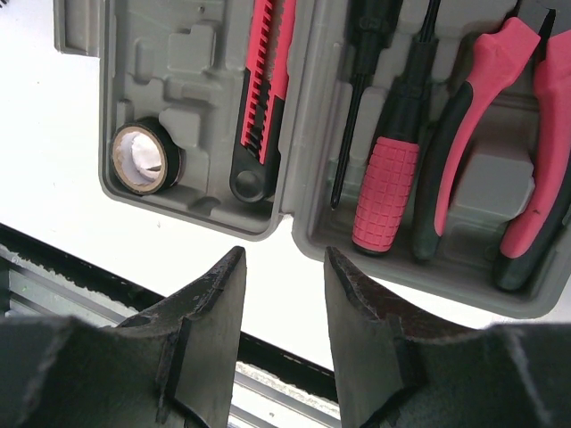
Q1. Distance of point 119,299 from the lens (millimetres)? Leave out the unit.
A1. 268

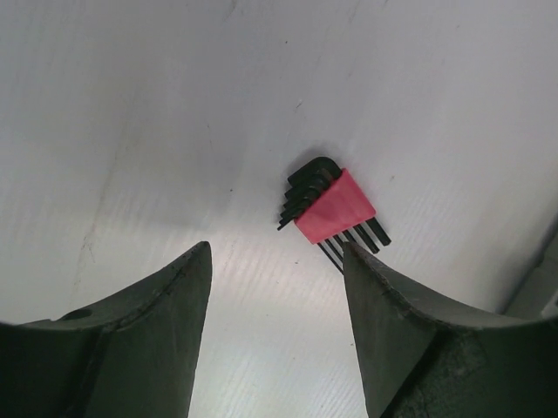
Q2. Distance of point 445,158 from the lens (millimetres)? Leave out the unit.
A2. 171

